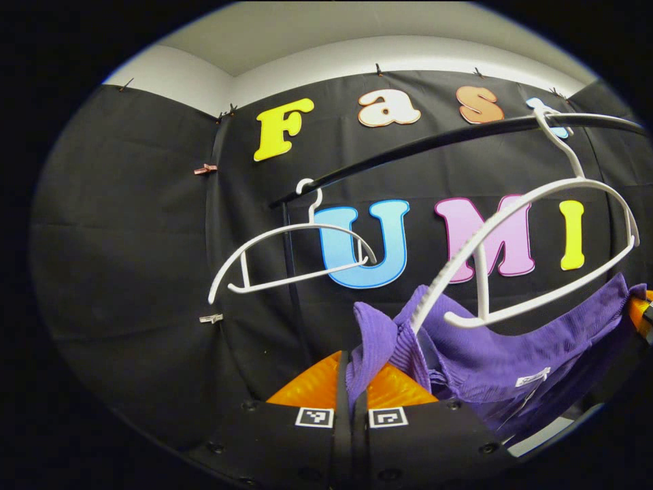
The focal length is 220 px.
nearest to cam (the spot at [418, 122]|the spot at [274, 405]) ... the spot at [274, 405]
nearest to cam (the spot at [412, 181]|the spot at [288, 267]) ... the spot at [288, 267]
camera depth of the spot at [446, 235] ... 60.2 centimetres
viewer distance to the spot at [215, 239] ... 85.9 centimetres
depth at the spot at [530, 295] ... 46.5 centimetres
